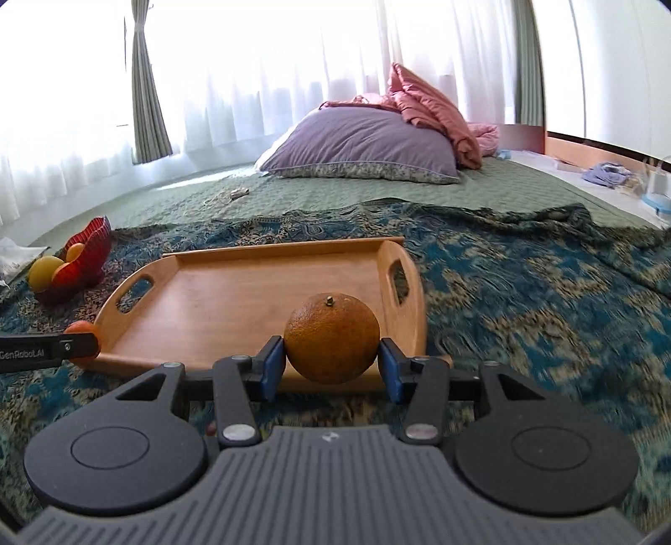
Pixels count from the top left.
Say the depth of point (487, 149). 119.8 cm
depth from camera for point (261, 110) 155.6 cm
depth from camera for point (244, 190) 91.7 cm
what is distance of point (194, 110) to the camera 154.7 cm
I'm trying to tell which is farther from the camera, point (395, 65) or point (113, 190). point (113, 190)
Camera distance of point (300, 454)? 5.1 cm
